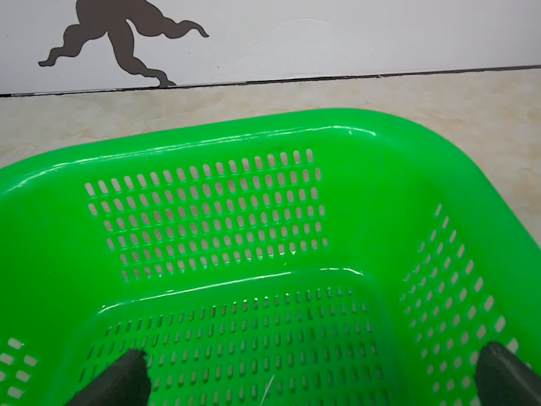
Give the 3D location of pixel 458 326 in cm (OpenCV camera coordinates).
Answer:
(7.5, 4.6, 13.2)

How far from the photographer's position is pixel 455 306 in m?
0.134

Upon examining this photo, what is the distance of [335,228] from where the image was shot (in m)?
0.204

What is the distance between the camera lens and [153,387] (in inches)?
7.92

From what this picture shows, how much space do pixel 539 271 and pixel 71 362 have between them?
245mm

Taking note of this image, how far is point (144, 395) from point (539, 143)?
33.6 cm

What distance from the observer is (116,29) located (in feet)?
1.534

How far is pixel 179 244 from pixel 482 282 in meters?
0.167

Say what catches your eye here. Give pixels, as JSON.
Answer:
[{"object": "green mesh basket", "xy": [208, 208]}]

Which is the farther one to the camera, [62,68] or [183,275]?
[62,68]

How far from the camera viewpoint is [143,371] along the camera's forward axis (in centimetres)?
10.2

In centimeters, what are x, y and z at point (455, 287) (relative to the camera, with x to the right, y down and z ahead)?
(7.5, 3.2, 13.3)

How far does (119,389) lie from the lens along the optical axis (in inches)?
3.61

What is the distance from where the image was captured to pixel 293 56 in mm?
441

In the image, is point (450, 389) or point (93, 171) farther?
point (93, 171)

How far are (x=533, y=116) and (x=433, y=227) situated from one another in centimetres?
25.4

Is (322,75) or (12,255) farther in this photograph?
(322,75)

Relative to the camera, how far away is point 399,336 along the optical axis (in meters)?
0.180
